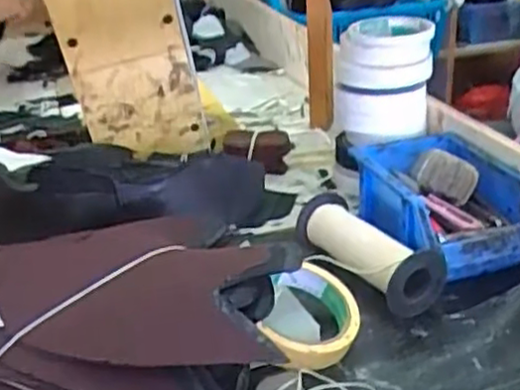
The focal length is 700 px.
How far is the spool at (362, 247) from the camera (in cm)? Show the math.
Edges: (298, 217), (440, 295)
Actual size ≈ 14.2 cm
Apparent size = √((440 − 298)² + (295 − 217)²) = 162 px
Depth = focal length × actual size / apparent size = 700 × 14.2 / 162 = 61.4 cm
